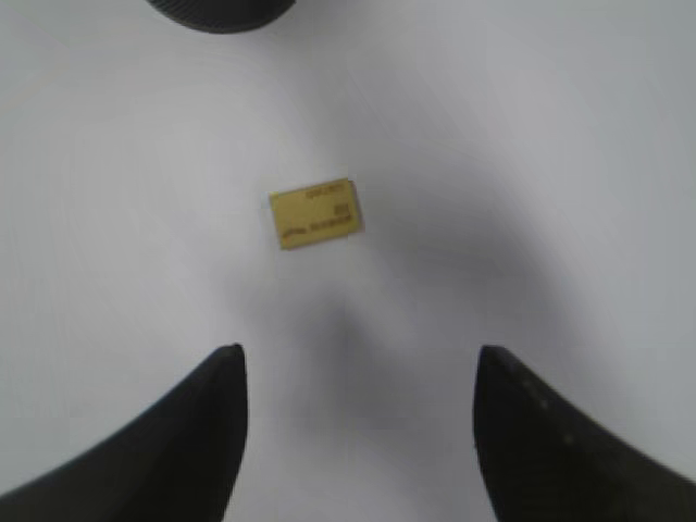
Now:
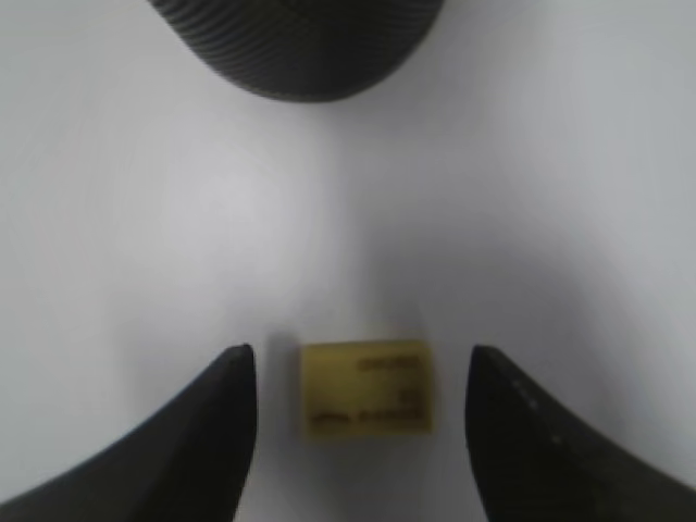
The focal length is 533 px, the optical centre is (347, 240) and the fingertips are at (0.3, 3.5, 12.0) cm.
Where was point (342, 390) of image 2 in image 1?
[299, 213]
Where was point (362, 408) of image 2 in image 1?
[313, 221]
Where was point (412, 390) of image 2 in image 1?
[342, 205]
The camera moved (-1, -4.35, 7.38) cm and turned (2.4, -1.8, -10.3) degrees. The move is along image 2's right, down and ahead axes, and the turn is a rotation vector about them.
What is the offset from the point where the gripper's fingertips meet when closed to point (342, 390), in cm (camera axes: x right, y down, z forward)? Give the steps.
Match in image 1: (299, 213)
Lens distortion: small
Corrected for the turn = (299, 213) rotated by (-2.4, 1.8, 10.3) degrees = (319, 229)
Parallax in y = 229 − 390 = -161 px
Pixels from centre = 229 − 240 = -11 px
Depth = (focal length × move down − pixels from centre × move ahead) / parallax = (533 × (-4.35) − (-11) × 7.38) / (-161) = (-2318.55 − (-81.18)) / (-161) = -2237.37 / (-161) = 13.9 cm
Right of the camera = (x − centre x) × depth / focal length = (342 − 347) × 13.9 / 533 = -0.1 cm
Down from the camera = (y − centre y) × depth / focal length = (390 − 240) × 13.9 / 533 = 3.9 cm
From the fingertips = (right, down, depth) − fingertips = (-0.1, 3.9, 13.9) − (0.3, 3.5, 12.0) = (-0.4, 0.4, 1.9) cm
Is that point where the fingertips would close? no
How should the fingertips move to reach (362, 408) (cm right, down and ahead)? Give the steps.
Match in image 1: (313, 221)
Lens distortion: small
Corrected for the turn = (313, 221) rotated by (-2.4, 1.8, 10.3) degrees = (332, 239)
Parallax in y = 239 − 408 = -169 px
Pixels from centre = 239 − 240 = -1 px
Depth = (focal length × move down − pixels from centre × move ahead) / parallax = (533 × (-4.35) − (-1) × 7.38) / (-169) = (-2318.55 − (-7.38)) / (-169) = -2311.17 / (-169) = 13.7 cm
Right of the camera = (x − centre x) × depth / focal length = (362 − 347) × 13.7 / 533 = 0.4 cm
Down from the camera = (y − centre y) × depth / focal length = (408 − 240) × 13.7 / 533 = 4.3 cm
From the fingertips = (right, down, depth) − fingertips = (0.4, 4.3, 13.7) − (0.3, 3.5, 12.0) = (0.1, 0.8, 1.7) cm
Is that point where the fingertips would close? maybe
